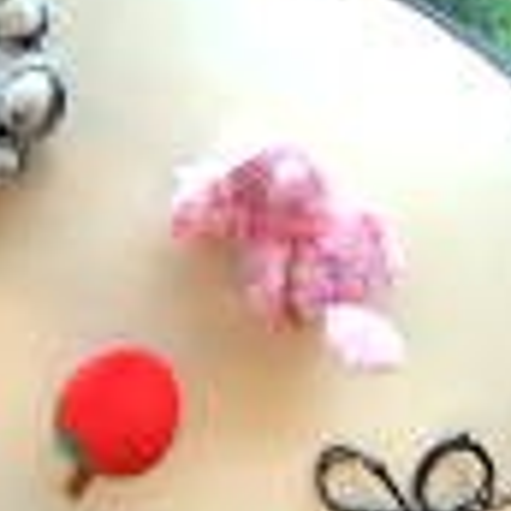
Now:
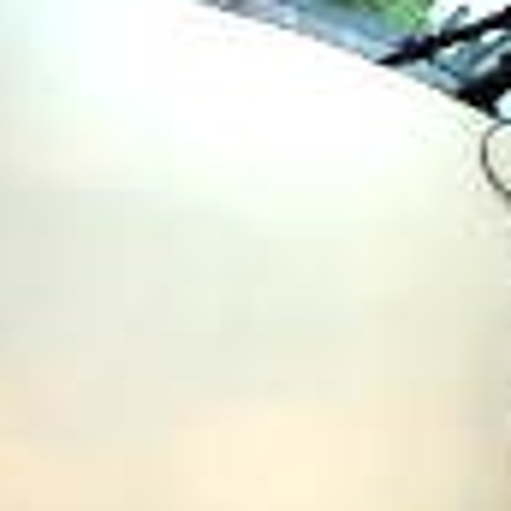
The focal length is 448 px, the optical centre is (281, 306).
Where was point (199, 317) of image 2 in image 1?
[386, 214]
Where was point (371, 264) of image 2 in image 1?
[489, 219]
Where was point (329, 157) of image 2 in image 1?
[478, 141]
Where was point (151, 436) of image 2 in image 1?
hidden
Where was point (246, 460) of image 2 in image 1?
[392, 315]
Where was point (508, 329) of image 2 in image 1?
out of view
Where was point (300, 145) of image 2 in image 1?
[462, 128]
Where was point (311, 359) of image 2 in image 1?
[443, 266]
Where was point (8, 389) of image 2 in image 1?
hidden
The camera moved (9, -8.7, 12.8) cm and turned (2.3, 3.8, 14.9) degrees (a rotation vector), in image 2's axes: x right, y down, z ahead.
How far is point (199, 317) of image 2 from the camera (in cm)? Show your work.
Match in image 1: (386, 214)
Lens distortion: small
With the camera's turn undone = (386, 214) rotated by (-2.3, -3.8, -14.9) degrees = (330, 214)
Disparity in x = 330 - 199 = 131 px
Pixels from centre = 330 - 281 = 49 px
Depth = (focal length · move right - pixels from centre · move ahead) / disparity = (448 · 9 - 49 · 12.8) / 131 = (4032 - 627.2) / 131 = 3404.8 / 131 = 26.0 cm
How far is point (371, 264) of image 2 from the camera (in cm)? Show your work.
Match in image 1: (489, 219)
Lens distortion: too large to triangulate
Depth ≈ 30.4 cm
